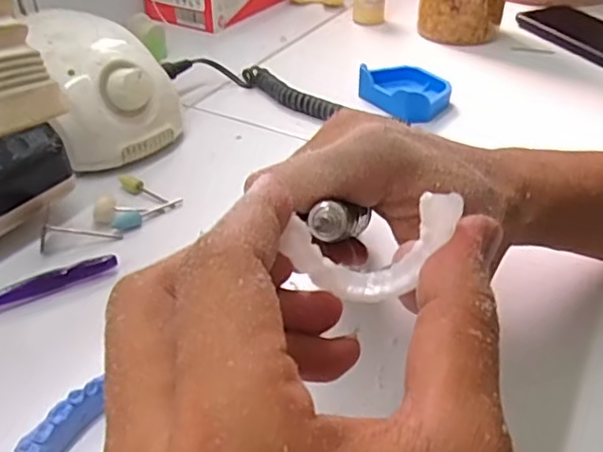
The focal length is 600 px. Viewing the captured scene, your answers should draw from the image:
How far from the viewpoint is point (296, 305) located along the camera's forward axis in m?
0.18

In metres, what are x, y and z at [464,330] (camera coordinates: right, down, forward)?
(0.040, 0.026, 0.148)

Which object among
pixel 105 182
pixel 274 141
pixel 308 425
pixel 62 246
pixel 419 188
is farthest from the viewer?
pixel 274 141

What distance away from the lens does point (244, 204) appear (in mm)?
157

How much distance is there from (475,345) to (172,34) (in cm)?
54.9

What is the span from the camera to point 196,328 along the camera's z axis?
0.12 meters

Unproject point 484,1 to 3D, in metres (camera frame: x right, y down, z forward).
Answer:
(0.183, -0.225, 0.597)

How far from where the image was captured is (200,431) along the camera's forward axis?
10.5 centimetres

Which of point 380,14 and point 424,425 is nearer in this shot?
point 424,425

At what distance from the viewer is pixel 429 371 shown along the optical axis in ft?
0.47

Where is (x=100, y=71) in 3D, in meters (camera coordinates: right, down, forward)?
(-0.140, -0.108, 0.412)

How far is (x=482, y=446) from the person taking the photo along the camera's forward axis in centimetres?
13.2

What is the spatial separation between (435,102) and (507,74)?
0.504 ft

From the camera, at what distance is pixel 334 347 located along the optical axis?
18.0 centimetres

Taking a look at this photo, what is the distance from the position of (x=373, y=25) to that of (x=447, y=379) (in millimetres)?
601

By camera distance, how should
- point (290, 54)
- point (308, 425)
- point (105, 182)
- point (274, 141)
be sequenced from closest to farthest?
point (308, 425), point (105, 182), point (274, 141), point (290, 54)

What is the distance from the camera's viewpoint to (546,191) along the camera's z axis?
0.27 meters

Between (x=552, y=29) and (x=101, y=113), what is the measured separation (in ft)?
1.58

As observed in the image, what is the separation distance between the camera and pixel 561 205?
276mm

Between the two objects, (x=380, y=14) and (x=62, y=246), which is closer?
(x=62, y=246)

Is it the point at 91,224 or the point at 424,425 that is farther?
the point at 91,224

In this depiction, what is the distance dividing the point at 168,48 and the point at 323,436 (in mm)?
560
